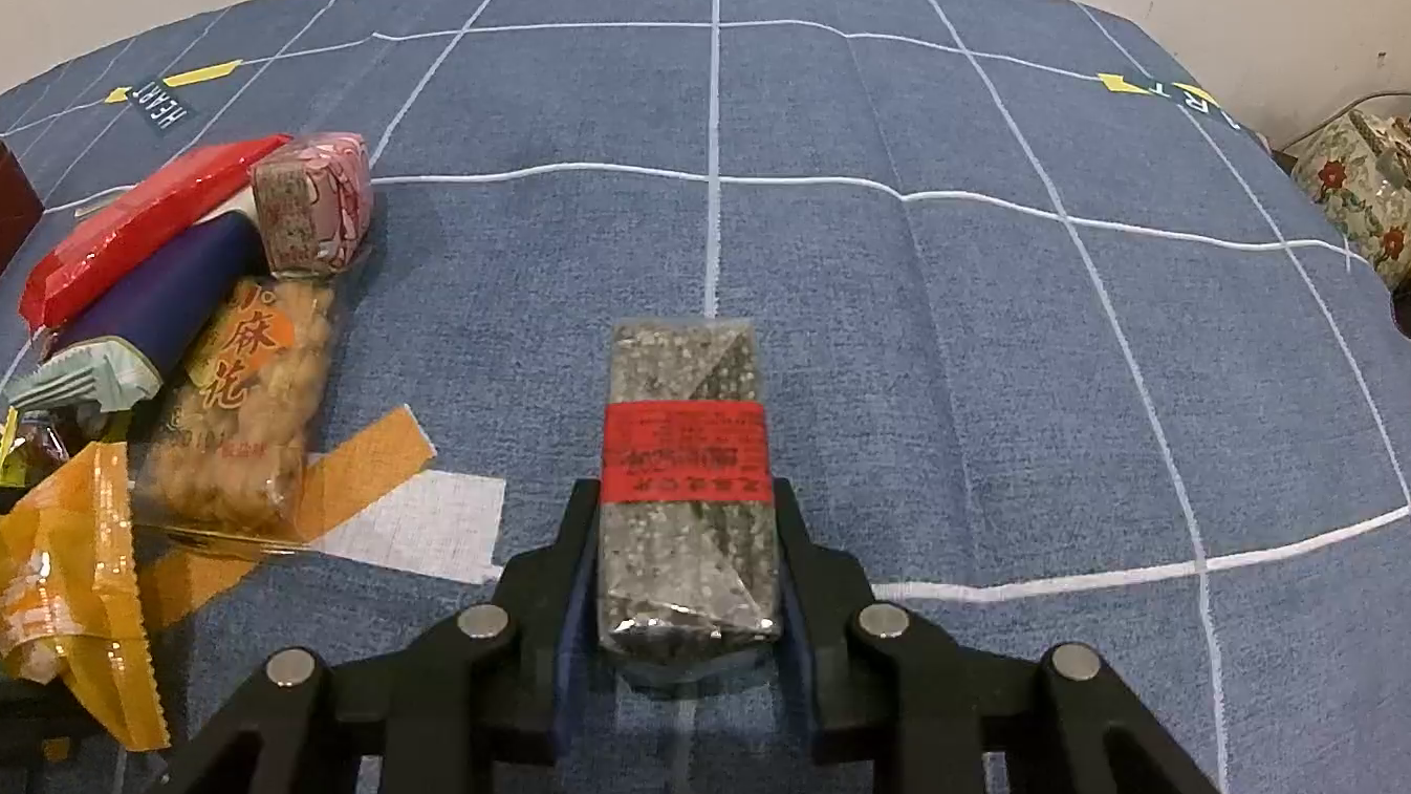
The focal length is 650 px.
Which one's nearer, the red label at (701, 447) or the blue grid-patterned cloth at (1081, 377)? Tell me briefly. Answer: That's the red label.
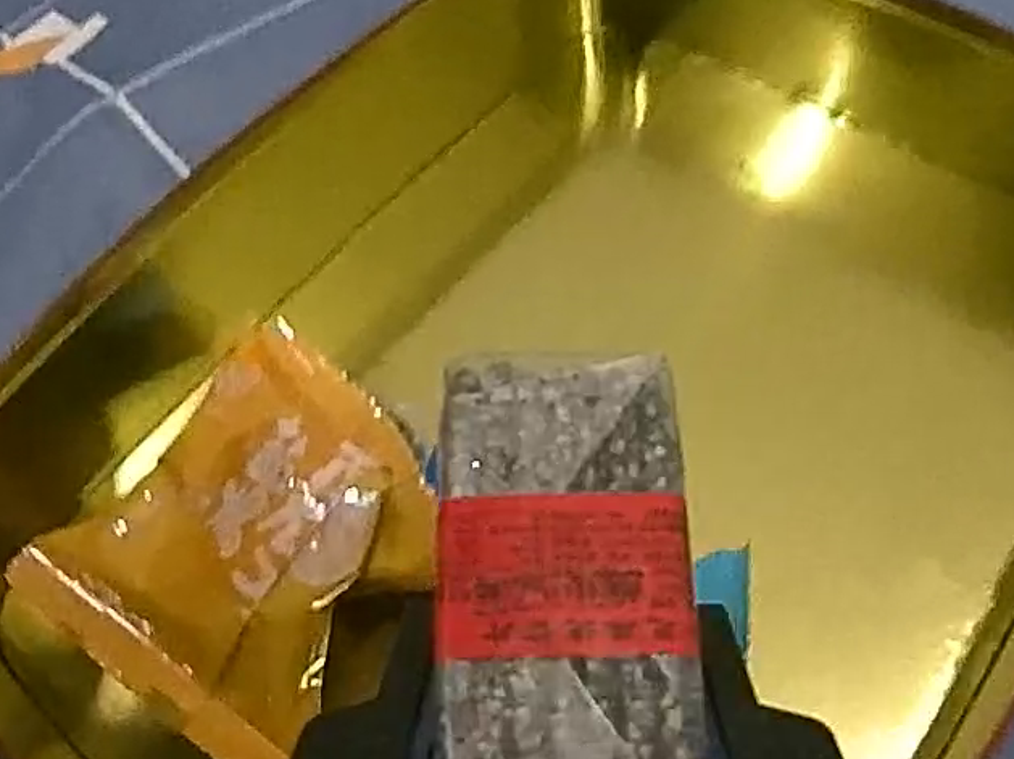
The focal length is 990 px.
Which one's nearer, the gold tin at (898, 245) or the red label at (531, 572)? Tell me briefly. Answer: That's the red label.
